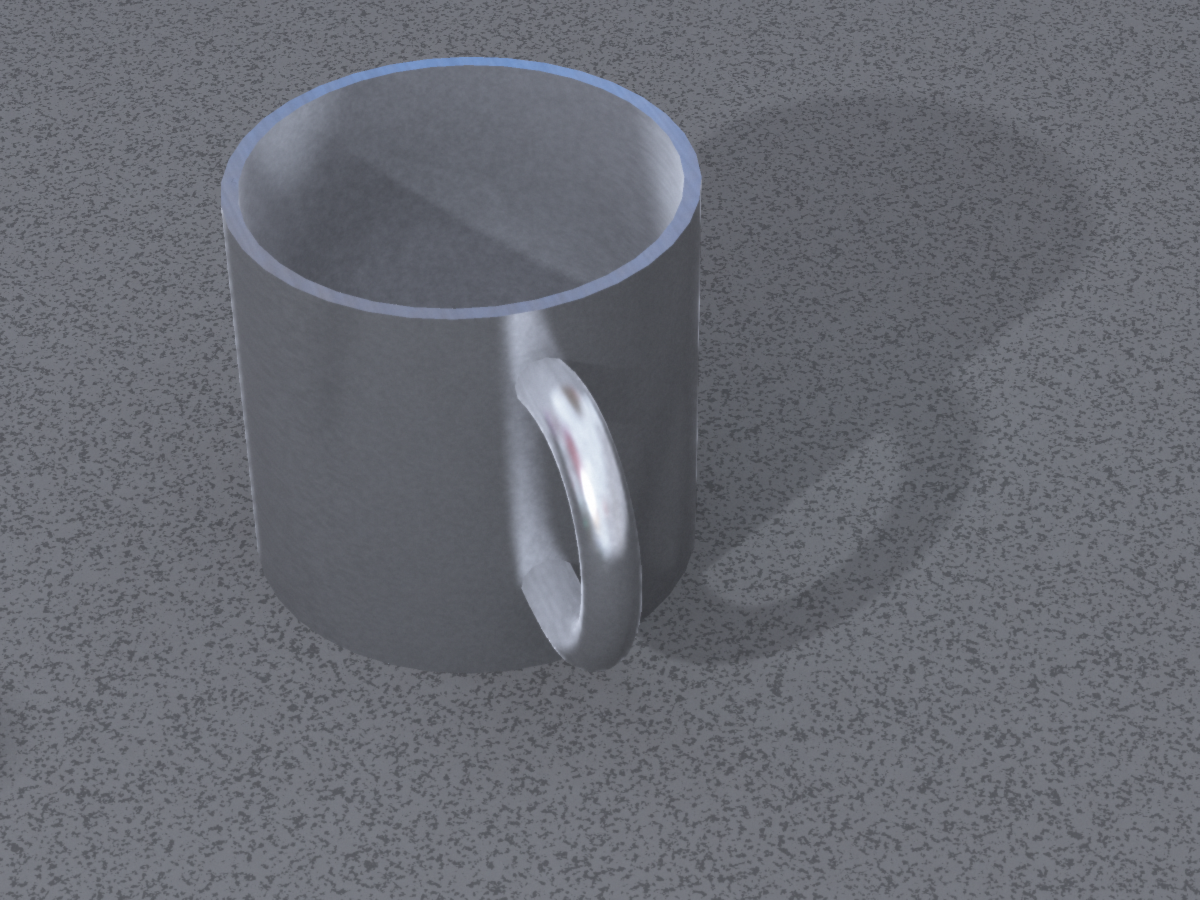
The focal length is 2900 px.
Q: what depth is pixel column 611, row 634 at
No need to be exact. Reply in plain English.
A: The camera is separated from pixel column 611, row 634 by 47 centimeters.
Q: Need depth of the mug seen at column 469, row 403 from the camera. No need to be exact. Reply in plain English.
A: The range from the camera to the mug seen at column 469, row 403 is 48 centimeters.
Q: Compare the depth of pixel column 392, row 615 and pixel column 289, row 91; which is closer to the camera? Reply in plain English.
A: In this photo, of pixel column 392, row 615 and pixel column 289, row 91, the one closer to the camera is pixel column 392, row 615.
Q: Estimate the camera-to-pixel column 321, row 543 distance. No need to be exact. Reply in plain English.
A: Looking through the camera, pixel column 321, row 543 is about 51 centimeters away.
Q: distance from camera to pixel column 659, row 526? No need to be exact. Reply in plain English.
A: Pixel column 659, row 526 sits 52 centimeters from the camera.
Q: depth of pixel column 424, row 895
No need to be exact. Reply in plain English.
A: The z-distance from the camera to pixel column 424, row 895 is 48 centimeters.
